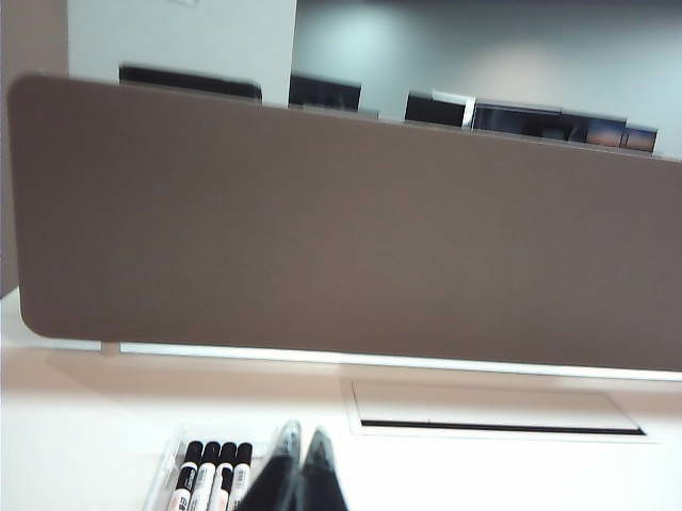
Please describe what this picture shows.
A robot gripper is positioned over a white desk near a clear tray of markers, with a brown divider panel and the tops of several monitors behind it.
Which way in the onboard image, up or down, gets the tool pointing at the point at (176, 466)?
Down
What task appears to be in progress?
Possibly reaching for the markers.
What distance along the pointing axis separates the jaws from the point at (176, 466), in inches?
9.6 in
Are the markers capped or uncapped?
The markers appear to be capped.
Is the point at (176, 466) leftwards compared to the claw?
Yes
